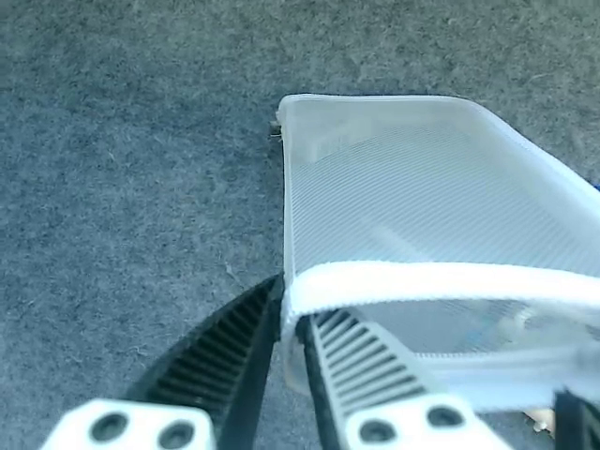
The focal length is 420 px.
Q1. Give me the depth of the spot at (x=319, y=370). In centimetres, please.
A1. 9.2

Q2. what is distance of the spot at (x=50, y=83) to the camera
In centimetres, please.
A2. 29.7

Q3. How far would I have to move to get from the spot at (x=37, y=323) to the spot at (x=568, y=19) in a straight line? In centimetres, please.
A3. 41.9

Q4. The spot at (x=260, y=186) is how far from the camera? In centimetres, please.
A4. 29.0

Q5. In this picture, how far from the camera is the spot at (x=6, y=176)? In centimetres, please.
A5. 29.5

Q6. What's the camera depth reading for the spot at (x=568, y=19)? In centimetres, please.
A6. 29.1

